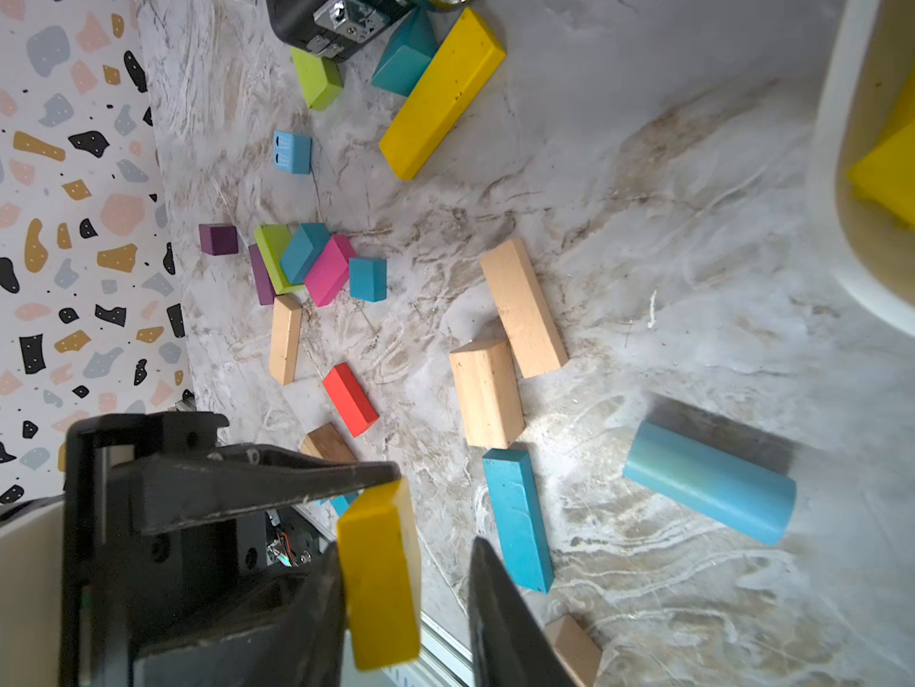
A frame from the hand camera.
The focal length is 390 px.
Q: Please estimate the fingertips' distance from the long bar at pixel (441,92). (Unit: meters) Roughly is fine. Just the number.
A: 0.23
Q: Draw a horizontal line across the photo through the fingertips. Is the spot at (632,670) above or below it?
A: below
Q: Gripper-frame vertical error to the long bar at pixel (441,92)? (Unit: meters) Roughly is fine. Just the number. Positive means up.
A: 0.11
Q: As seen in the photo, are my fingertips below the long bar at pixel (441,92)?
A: yes
